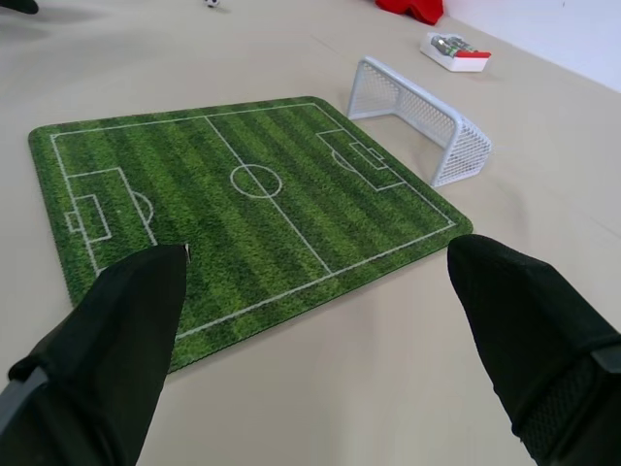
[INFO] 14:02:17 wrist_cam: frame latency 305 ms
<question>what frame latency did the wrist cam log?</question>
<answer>The wrist cam logged a frame latency of 305 ms.</answer>
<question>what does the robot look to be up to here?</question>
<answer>probably a tabletop toy soccer task</answer>
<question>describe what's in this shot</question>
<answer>Two dark gripper fingers are over a pale surface with a green soccer-field mat, a small white goal, a tiny black and white ball and a few red and white items farther back.</answer>
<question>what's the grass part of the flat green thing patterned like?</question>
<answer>lighter and darker green stripes</answer>
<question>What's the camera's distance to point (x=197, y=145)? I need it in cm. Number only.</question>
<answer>27.0</answer>
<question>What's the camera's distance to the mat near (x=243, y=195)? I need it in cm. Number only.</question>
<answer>23.8</answer>
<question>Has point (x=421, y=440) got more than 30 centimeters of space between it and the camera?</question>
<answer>no</answer>
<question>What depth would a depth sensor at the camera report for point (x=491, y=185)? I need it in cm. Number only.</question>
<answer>30.3</answer>
